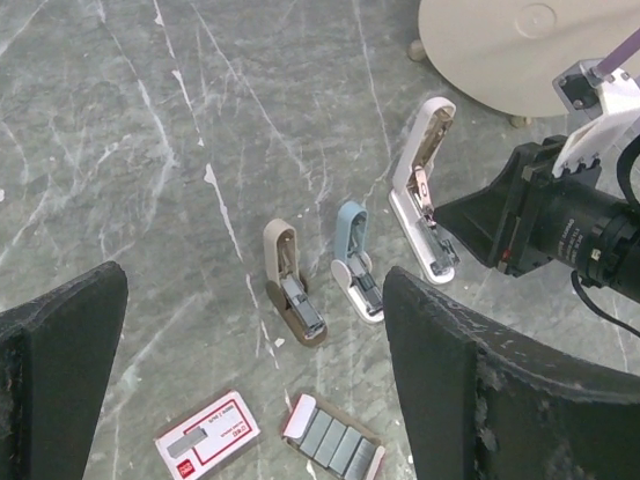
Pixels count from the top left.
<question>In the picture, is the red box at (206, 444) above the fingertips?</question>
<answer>No.</answer>
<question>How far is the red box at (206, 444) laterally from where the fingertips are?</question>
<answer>It's 41 millimeters left.</answer>
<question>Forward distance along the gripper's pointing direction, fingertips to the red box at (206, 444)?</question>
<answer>16 millimeters in the pointing direction.</answer>
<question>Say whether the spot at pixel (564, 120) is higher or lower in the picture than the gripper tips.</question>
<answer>In the picture, the spot at pixel (564, 120) appears higher than the gripper tips.</answer>
